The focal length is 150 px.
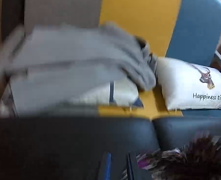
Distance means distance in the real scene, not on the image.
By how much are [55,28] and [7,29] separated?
0.294m

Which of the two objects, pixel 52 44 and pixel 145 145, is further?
pixel 52 44

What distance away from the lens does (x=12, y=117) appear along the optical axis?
0.306 m

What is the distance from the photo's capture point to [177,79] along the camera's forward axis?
63.7 centimetres

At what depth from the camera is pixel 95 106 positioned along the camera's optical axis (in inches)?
20.40

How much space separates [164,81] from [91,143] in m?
0.502

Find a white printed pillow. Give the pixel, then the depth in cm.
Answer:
(194, 85), 62.0 cm

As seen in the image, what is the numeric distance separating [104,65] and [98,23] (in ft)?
0.853

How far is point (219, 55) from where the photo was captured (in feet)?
2.702

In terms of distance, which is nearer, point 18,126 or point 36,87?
point 18,126

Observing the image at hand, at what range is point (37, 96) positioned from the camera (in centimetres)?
44.7

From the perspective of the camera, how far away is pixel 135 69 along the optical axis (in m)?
0.579

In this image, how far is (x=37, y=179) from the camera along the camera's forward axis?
0.223 m

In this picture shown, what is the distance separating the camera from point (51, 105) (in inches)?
18.03

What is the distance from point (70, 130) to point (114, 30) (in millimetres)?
482

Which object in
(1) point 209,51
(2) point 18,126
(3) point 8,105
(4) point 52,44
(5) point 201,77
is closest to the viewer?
(2) point 18,126

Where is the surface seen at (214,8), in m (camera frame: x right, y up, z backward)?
(0.587, 0.520, -0.628)

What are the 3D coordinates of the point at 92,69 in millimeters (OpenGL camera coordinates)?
(-62, 71, -515)
